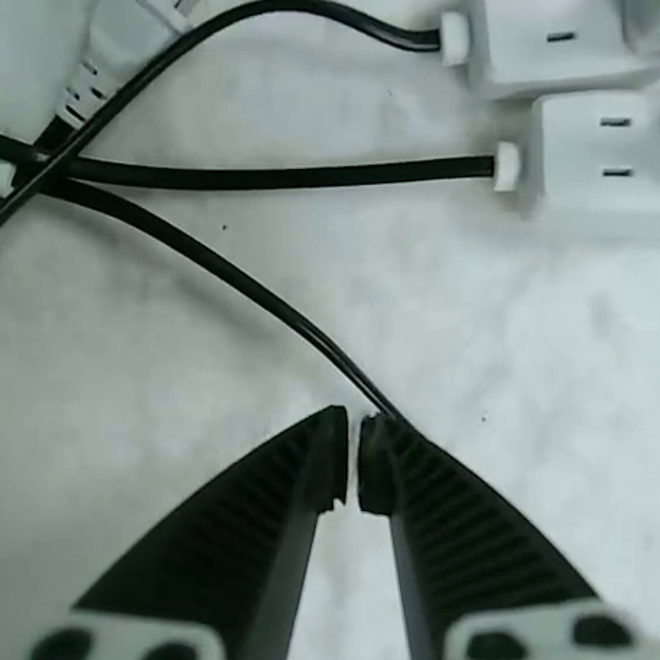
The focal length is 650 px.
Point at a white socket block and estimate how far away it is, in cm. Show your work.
Pixel: (601, 176)
Endpoints: (628, 240), (630, 91)
Span in pixels = √((630 - 628)² + (240 - 91)²) = 149 px
True span ≈ 3.4 cm
Distance from the camera = focal length · true span / span in pixels = 650 · 3.4 / 149 = 14.8 cm
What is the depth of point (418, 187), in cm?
17.0
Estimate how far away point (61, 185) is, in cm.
16.6
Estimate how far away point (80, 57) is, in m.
0.168
